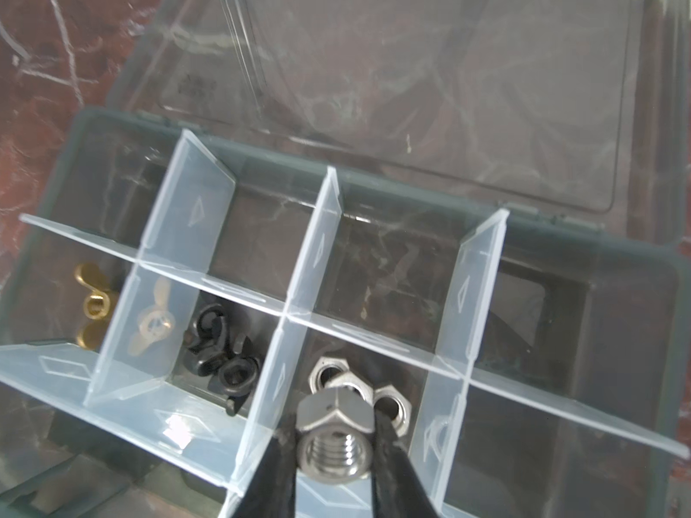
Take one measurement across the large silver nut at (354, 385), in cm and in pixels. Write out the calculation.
True size ≈ 2.2 cm
Edges: (333, 377), (373, 393)
Size in the image = √((373 − 333)² + (393 − 377)²) = 43 px
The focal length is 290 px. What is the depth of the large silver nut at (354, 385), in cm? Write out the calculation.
Distance from the camera = focal length × true size ÷ size in the image = 290 × 2.2 ÷ 43 = 14.8 cm
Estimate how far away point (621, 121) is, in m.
0.169
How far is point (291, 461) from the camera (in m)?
0.070
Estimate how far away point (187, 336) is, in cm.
17.7
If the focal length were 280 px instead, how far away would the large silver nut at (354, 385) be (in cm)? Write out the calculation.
Distance from the camera = focal length × true size ÷ size in the image = 280 × 2.2 ÷ 43 = 14.3 cm
